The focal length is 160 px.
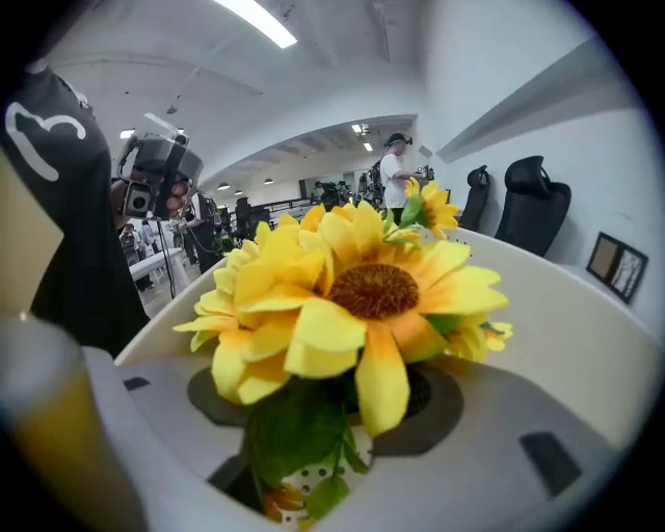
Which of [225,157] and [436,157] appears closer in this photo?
[436,157]

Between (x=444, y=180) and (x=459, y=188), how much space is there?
0.500 m

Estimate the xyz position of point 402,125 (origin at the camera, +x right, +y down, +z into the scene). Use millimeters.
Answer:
(1413, -2593, 2177)

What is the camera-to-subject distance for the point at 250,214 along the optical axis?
3135 mm

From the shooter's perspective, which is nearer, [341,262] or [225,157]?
[341,262]

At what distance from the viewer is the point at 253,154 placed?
2.664 meters

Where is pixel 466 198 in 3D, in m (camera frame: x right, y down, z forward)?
(1.477, -0.695, 1.269)

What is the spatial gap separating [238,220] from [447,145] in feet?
12.042

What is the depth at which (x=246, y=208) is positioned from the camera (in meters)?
3.073

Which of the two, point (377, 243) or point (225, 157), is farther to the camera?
point (225, 157)

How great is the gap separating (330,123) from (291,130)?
72.6cm

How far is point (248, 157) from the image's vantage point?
2.762 metres

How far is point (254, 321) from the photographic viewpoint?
0.087m

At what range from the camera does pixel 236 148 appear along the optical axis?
267.9 cm

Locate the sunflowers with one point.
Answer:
(364, 291)

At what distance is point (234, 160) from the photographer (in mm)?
2848

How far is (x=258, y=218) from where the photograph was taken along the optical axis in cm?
322.4

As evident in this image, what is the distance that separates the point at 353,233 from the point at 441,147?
7.469ft
